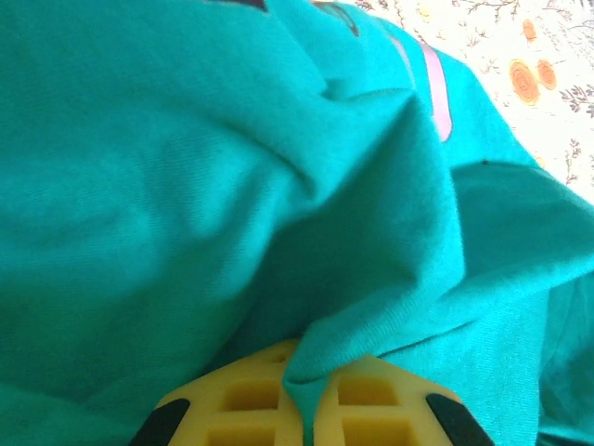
Query: What distance separates the spot at pixel [467, 28] from the camera (centimetres)? Use a full sentence.
Result: The camera's distance to the spot at pixel [467, 28] comes out to 25.0 cm.
Query: What distance separates the spot at pixel [242, 404] from the camera (centimetres)? Use a full sentence.
Result: The camera's distance to the spot at pixel [242, 404] comes out to 7.2 cm.
Query: What distance separates the spot at pixel [444, 33] from the camera (centimetres)? Use a full sentence.
Result: The camera's distance to the spot at pixel [444, 33] comes out to 23.6 cm.
Query: What distance separates the spot at pixel [542, 89] from the camera (centimetres)? Use a full sentence.
Result: The camera's distance to the spot at pixel [542, 89] comes out to 28.9 cm.
Query: What distance separates the spot at pixel [513, 59] from the camera (centimetres)? Use a full sentence.
Result: The camera's distance to the spot at pixel [513, 59] comes out to 27.4 cm.
Query: What distance separates the spot at pixel [338, 380] from the camera (centimetres)? Use a full sentence.
Result: The camera's distance to the spot at pixel [338, 380] comes out to 7.0 cm.
